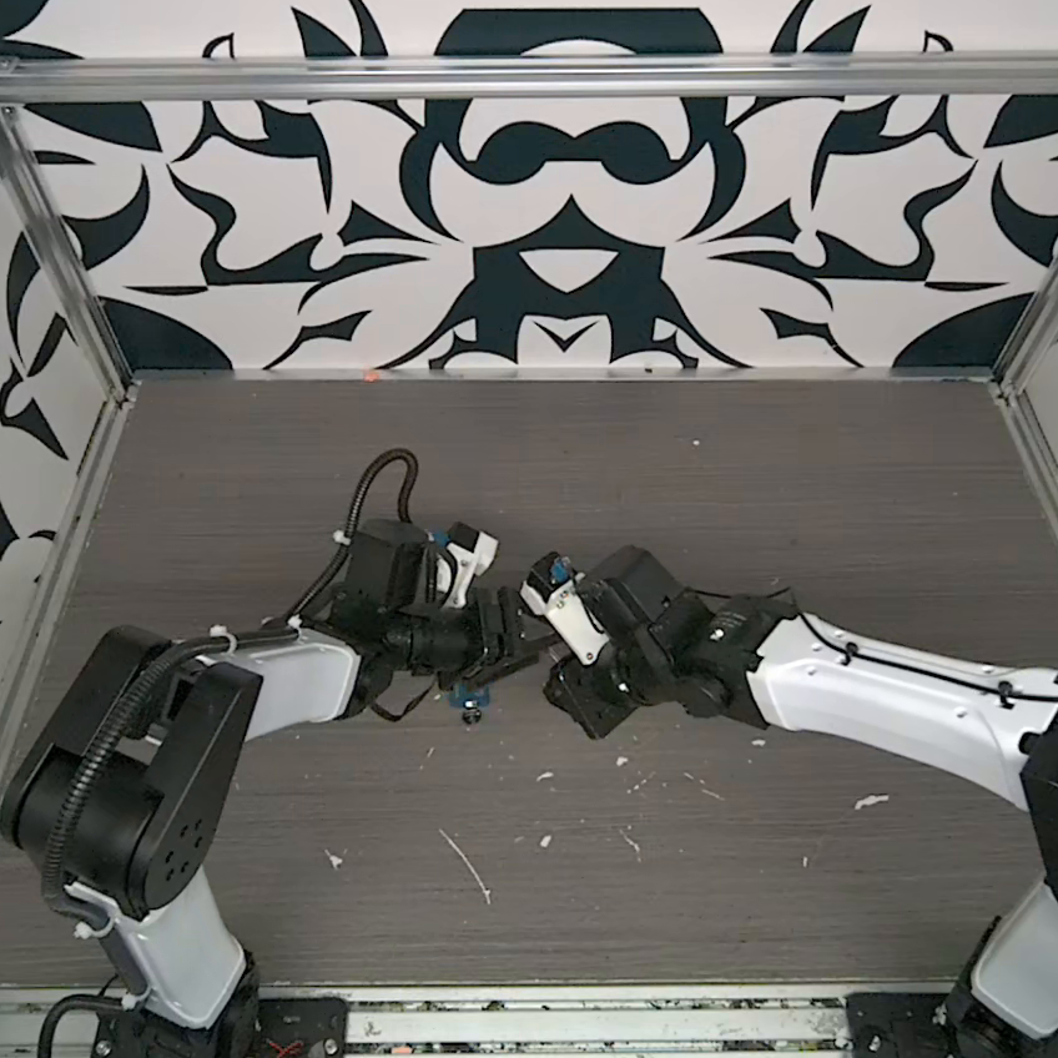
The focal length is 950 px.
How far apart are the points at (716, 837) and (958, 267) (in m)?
0.740
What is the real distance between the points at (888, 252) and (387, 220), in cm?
60.7
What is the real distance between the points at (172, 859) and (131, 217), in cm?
83.7
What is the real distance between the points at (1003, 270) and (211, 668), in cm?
105.8
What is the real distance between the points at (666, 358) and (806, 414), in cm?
19.9
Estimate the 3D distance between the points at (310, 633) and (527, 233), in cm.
62.0
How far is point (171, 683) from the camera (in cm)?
54.0
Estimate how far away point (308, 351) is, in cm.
124.9
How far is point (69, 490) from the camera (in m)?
1.189
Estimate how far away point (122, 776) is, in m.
0.489
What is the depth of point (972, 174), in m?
1.069
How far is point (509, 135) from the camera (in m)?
1.029
